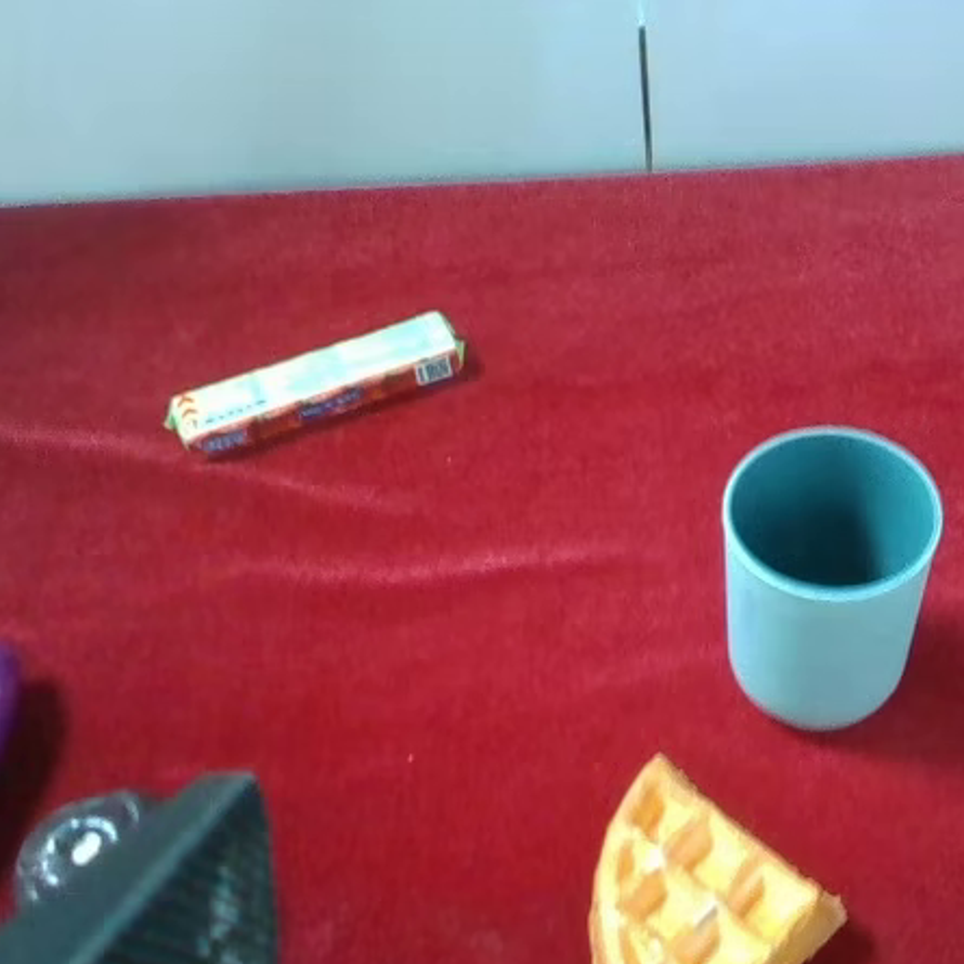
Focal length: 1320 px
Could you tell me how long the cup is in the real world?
11.1 cm

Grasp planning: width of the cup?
6.7 cm

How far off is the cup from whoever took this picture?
48.5 cm

